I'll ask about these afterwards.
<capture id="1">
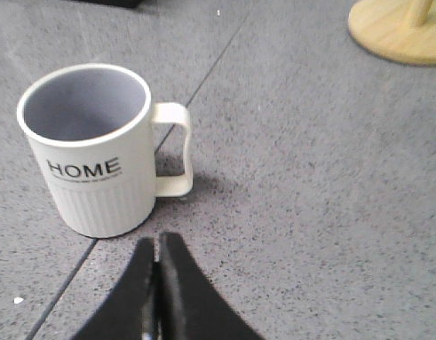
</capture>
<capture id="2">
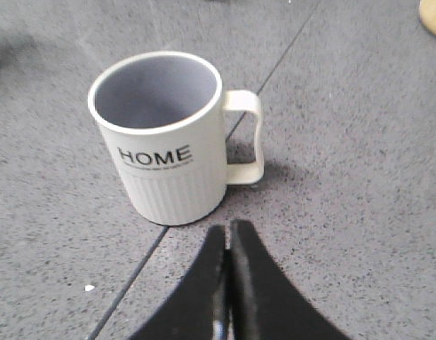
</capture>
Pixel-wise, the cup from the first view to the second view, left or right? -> right
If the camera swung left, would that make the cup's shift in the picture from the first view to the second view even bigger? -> yes
